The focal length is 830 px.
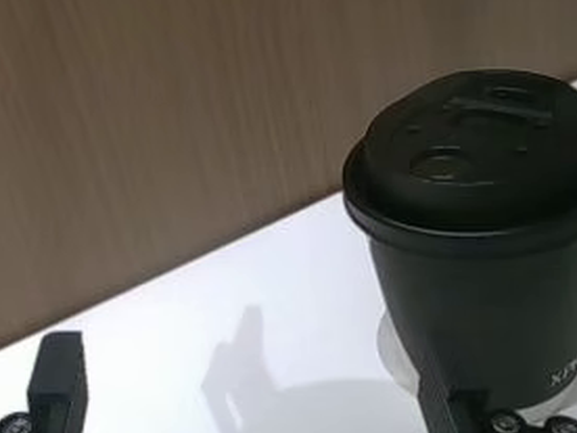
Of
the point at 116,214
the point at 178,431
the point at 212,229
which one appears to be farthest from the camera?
the point at 212,229

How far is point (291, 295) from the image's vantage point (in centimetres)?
40.5

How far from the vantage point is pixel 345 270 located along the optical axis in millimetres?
414

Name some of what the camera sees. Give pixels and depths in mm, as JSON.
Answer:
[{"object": "cup", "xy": [488, 231], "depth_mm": 249}]

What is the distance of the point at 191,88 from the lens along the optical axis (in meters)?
0.395

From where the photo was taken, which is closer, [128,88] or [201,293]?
[128,88]

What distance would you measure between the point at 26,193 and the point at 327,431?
0.562 ft

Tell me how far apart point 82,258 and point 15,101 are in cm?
8.8

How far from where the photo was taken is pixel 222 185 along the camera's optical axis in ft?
1.402

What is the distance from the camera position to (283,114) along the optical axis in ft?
1.408

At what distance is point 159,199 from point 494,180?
203mm

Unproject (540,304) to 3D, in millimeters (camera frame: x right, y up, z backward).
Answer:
(80, -28, -271)

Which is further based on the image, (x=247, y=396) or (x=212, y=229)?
(x=212, y=229)

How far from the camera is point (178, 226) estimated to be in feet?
1.389

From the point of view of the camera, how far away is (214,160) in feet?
1.371

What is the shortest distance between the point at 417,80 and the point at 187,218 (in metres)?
0.152

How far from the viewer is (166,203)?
41.4cm

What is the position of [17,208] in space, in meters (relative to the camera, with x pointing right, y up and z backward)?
(-0.125, 0.004, -0.373)
